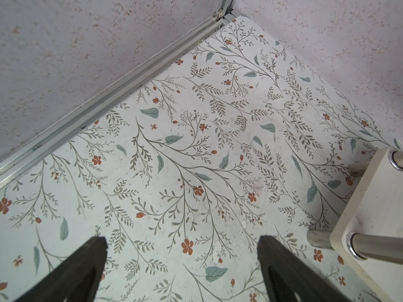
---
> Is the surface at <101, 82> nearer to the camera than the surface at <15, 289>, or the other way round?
That's the surface at <15, 289>.
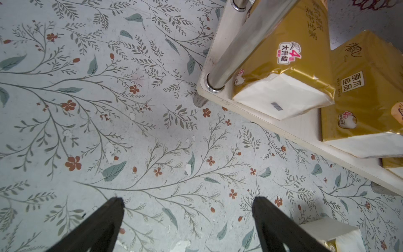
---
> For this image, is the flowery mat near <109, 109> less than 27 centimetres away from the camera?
yep
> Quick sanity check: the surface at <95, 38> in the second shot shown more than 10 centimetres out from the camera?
yep
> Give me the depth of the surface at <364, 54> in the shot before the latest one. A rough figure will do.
Somewhere near 37 centimetres.
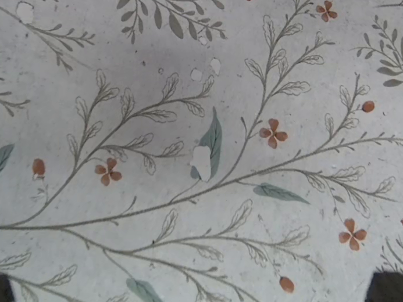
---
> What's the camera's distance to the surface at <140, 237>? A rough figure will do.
It's 19 centimetres away.
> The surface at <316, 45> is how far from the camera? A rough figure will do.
I'd estimate 21 centimetres.
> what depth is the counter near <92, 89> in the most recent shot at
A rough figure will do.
Depth: 19 centimetres.
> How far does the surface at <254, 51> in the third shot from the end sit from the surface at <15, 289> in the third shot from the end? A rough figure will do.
Just about 54 centimetres.
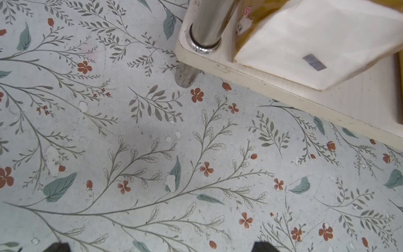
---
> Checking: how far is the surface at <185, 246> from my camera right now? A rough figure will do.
It's about 18 centimetres away.
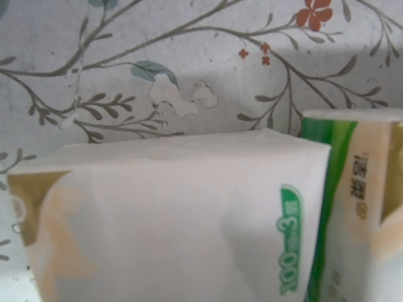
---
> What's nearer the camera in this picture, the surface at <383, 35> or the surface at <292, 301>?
The surface at <292, 301> is closer to the camera.
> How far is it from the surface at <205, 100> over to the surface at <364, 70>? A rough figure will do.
Estimated: 7 centimetres.
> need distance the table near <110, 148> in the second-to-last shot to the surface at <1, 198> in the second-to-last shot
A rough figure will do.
Straight line: 10 centimetres.
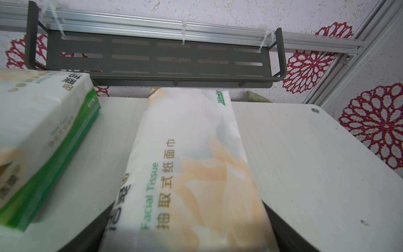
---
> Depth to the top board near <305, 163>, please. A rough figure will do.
Its depth is about 16 centimetres.
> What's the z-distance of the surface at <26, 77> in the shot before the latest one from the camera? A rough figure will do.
Around 11 centimetres.
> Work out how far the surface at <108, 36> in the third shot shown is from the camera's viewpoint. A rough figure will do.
Roughly 20 centimetres from the viewpoint.
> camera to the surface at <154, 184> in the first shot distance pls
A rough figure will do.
It's about 25 centimetres away.
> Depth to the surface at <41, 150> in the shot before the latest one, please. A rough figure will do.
Approximately 11 centimetres.
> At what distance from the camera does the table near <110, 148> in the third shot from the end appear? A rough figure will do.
The camera is 18 centimetres from the table near <110, 148> in the third shot from the end.
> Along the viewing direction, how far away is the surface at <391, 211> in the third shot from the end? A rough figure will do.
Looks like 26 centimetres.
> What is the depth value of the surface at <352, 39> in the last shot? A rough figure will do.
About 34 centimetres.
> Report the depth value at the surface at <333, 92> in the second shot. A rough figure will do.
It's 14 centimetres away.
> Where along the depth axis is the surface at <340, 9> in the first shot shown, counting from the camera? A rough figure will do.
I'd estimate 35 centimetres.
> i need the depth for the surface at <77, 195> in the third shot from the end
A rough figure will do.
Its depth is about 16 centimetres.
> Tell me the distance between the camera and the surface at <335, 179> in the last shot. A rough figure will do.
The depth is 15 centimetres.
